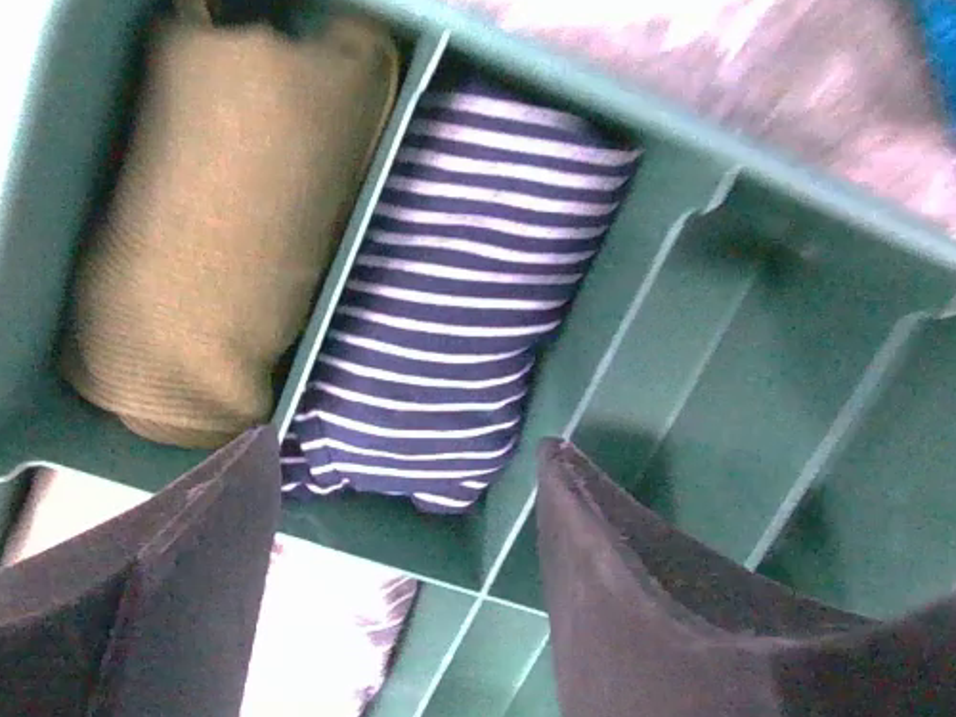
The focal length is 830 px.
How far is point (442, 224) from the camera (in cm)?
18.2
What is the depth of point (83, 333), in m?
0.19
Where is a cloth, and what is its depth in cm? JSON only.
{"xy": [266, 106], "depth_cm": 16.2}
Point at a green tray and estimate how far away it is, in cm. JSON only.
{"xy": [823, 379], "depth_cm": 20.2}
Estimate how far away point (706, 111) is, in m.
0.23
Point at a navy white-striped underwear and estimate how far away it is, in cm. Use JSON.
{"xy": [507, 182], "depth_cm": 18.1}
